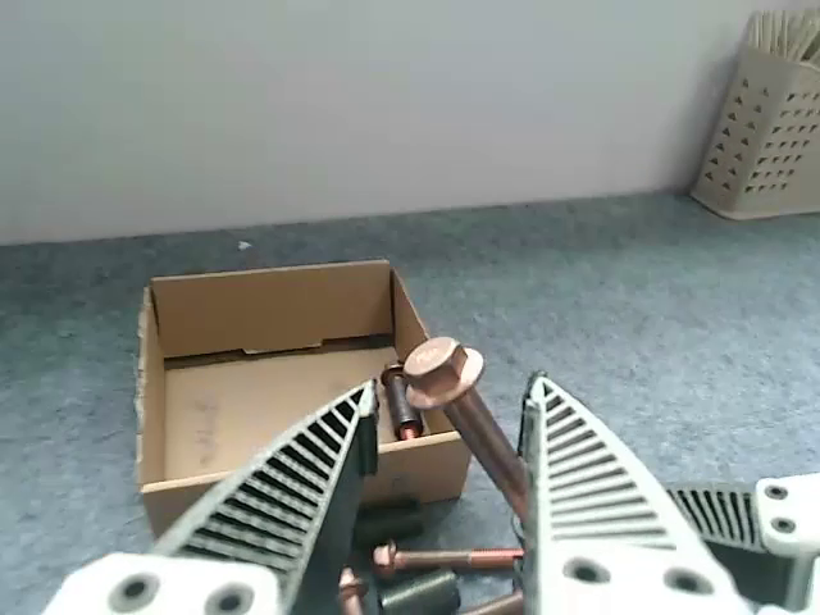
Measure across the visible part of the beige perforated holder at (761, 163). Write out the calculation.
Actual size ≈ 15.5 cm
Edges: (751, 217), (794, 61)
Size in pixels = √((794 - 751)² + (217 - 61)²) = 162 px
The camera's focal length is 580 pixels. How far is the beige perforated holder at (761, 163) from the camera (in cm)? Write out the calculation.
Depth = focal length × actual size / size in pixels = 580 × 15.5 / 162 = 55.5 cm
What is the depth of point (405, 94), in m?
0.480
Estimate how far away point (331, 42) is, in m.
0.437
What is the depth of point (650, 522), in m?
0.086
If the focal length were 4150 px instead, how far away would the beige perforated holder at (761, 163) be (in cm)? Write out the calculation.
Depth = focal length × actual size / size in pixels = 4150 × 15.5 / 162 = 397.1 cm
